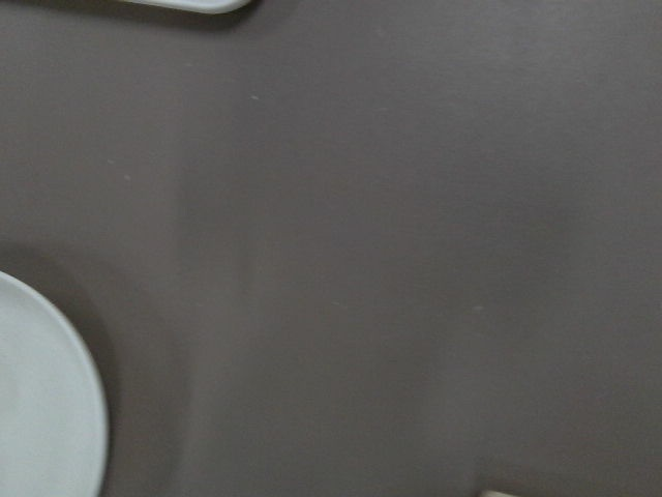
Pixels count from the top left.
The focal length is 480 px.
Question: depth from camera for the spot at (x=181, y=315)
Answer: 11.2in

Question: What's the depth of the spot at (x=117, y=323) in this frame?
Answer: 11.4in

Question: Please estimate how far the spot at (x=181, y=315) lies from the spot at (x=576, y=139).
Answer: 9.6in

